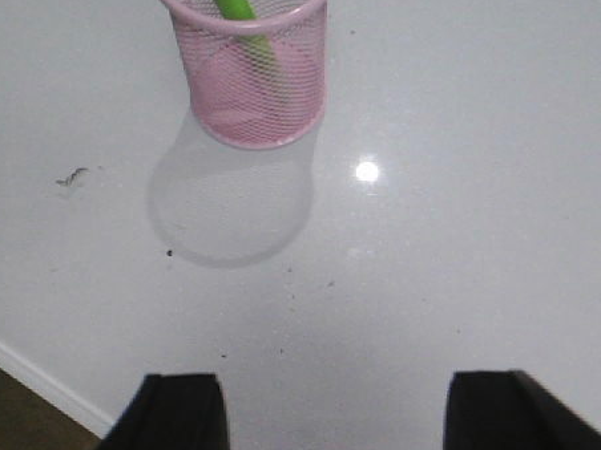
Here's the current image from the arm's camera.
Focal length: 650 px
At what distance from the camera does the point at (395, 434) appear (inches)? Roughly 12.0 inches.
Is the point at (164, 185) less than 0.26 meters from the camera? No
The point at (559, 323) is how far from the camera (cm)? I'd say 33.1 centimeters.
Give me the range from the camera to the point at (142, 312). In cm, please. It's 33.6 centimeters away.
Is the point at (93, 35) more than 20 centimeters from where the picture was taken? Yes
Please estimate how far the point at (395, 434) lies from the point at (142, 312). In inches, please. My estimate is 5.5 inches.
